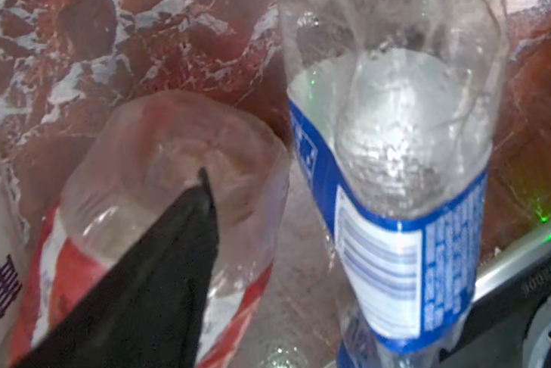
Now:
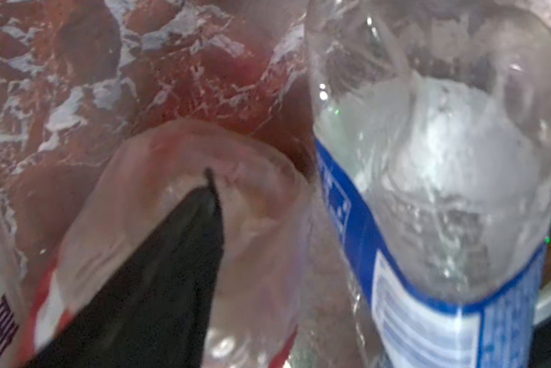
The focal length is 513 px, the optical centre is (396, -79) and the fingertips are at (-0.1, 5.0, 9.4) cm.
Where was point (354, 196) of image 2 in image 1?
[320, 144]
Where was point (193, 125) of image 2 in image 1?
[181, 95]
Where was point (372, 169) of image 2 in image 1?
[335, 118]
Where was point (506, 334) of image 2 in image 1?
[448, 253]
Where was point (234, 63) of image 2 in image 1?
[219, 40]
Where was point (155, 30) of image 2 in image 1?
[147, 10]
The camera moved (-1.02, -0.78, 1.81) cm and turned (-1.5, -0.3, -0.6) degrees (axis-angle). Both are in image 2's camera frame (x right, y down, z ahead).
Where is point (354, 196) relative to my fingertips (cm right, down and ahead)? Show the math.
In image 1: (320, 144)
Lens distortion: small
With the camera's turn undone = (320, 144) rotated by (1.5, 0.3, 0.6) degrees = (321, 127)
Disparity in y = 127 - 196 = -69 px
Pixels from centre = 127 - (-79) = 206 px
Depth = (focal length * move down - pixels from centre * move ahead) / disparity = (513 * (-0.78) - 206 * 1.81) / (-69) = (-400.14 - 372.86) / (-69) = -773 / (-69) = 11.2 cm
Right of the camera: about -0.9 cm
Down from the camera: about 5.6 cm
Offset = (right, down, depth) - fingertips = (-0.9, 5.6, 11.2) - (-0.1, 5.0, 9.4) = (-0.8, 0.6, 1.8) cm
Is that point where the fingertips would close? maybe
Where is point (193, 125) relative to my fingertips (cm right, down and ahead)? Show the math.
In image 1: (181, 95)
Lens distortion: small
With the camera's turn undone = (181, 95) rotated by (1.5, 0.3, 0.6) degrees = (184, 78)
Disparity in y = 78 - 125 = -47 px
Pixels from centre = 78 - (-79) = 157 px
Depth = (focal length * move down - pixels from centre * move ahead) / disparity = (513 * (-0.78) - 157 * 1.81) / (-47) = (-400.14 - 284.17) / (-47) = -684.31 / (-47) = 14.6 cm
Right of the camera: about -5.8 cm
Down from the camera: about 5.4 cm
Offset = (right, down, depth) - fingertips = (-5.8, 5.4, 14.6) - (-0.1, 5.0, 9.4) = (-5.7, 0.4, 5.2) cm
Is that point where the fingertips would close? no
